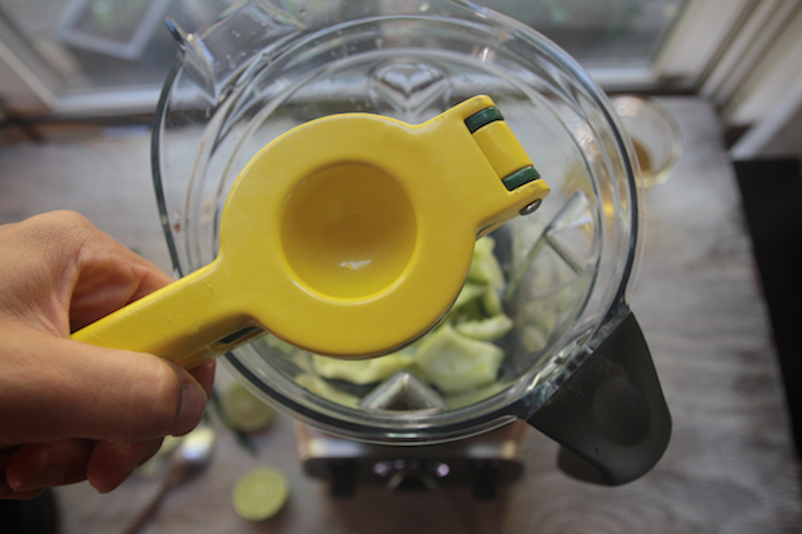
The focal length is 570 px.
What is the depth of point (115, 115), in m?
0.502
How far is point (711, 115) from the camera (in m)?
0.475
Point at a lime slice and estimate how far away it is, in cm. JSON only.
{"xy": [259, 494], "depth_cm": 37.2}
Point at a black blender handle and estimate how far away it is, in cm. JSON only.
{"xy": [610, 411], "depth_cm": 24.3}
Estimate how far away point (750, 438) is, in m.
0.395
